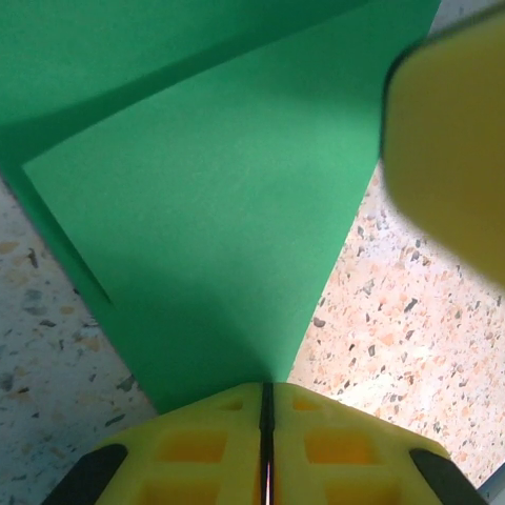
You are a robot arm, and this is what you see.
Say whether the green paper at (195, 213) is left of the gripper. Yes.
